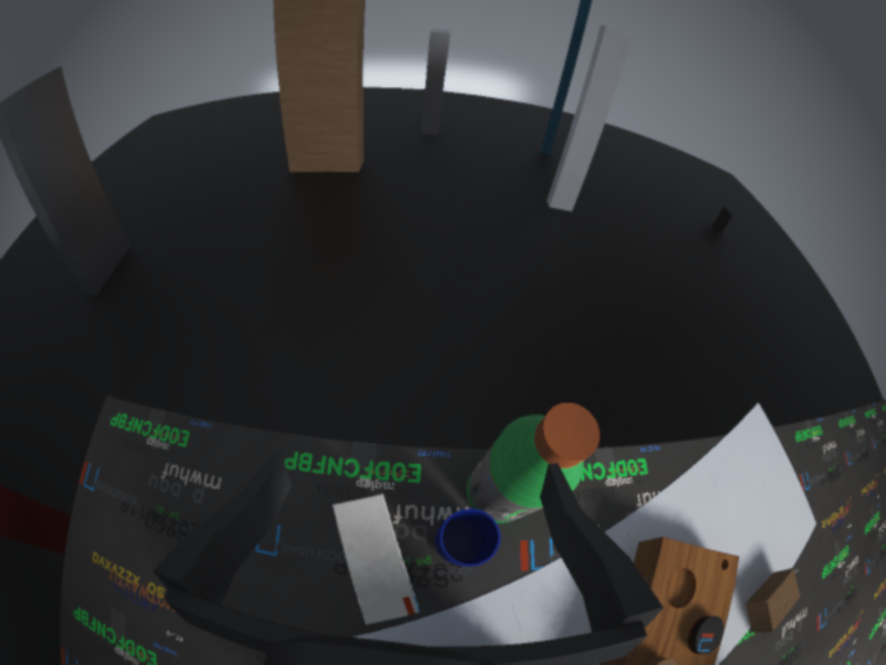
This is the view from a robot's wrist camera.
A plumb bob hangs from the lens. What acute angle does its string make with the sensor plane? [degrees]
53
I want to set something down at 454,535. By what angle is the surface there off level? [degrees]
0
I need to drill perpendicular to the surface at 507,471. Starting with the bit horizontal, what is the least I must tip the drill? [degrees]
26
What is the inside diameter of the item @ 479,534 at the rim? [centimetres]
3.7
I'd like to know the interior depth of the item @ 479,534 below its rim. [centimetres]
4.9
